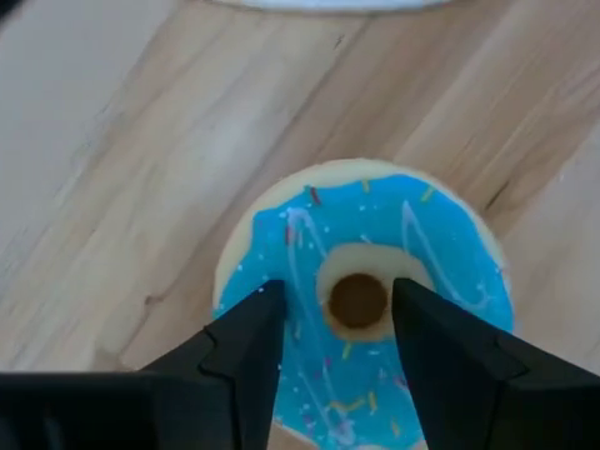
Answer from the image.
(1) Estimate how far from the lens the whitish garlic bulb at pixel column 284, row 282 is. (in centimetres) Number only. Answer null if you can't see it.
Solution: null
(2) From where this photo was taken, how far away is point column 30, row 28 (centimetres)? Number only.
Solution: 13.5
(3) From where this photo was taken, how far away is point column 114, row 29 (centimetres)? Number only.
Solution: 13.3
